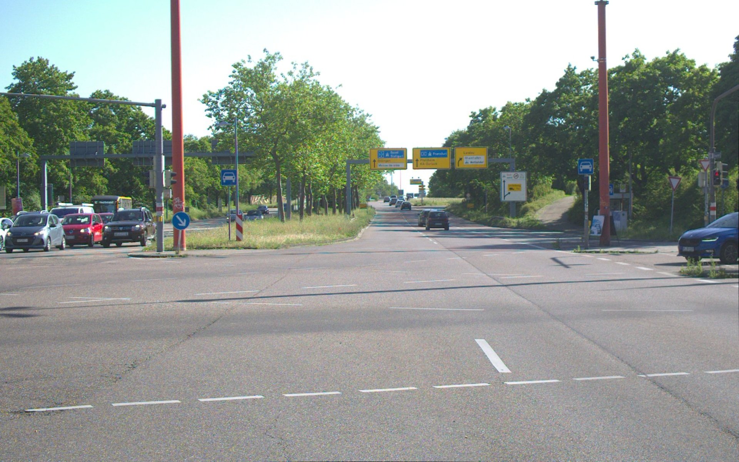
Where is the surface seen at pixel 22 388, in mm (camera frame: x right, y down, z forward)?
(-3041, 1423, 11645)

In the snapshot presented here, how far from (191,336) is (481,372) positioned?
4.64 m

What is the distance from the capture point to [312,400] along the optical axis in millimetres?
10925

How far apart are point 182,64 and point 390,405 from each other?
38879 millimetres

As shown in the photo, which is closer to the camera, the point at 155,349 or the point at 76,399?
the point at 76,399

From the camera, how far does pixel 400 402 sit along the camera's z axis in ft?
35.4

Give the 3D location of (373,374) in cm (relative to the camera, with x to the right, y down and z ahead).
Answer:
(6, 140, 1247)

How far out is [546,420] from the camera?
9.86 metres

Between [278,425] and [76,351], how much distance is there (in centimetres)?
533

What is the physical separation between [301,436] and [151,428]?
3.58ft

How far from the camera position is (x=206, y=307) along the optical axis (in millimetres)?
20450

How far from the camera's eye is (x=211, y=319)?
18.2 metres

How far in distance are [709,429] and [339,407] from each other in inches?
113

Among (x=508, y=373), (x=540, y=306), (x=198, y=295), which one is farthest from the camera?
(x=198, y=295)

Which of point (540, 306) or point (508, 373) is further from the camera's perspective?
point (540, 306)

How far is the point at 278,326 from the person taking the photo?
56.2 feet

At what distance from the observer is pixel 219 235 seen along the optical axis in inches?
2049

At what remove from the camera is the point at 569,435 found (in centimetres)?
921

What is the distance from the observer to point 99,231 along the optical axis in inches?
2244

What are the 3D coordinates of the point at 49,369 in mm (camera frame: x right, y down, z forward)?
(-3083, 1374, 12779)

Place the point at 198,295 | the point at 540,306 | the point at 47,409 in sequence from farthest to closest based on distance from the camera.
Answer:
the point at 198,295 > the point at 540,306 > the point at 47,409

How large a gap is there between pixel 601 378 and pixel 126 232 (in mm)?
43612
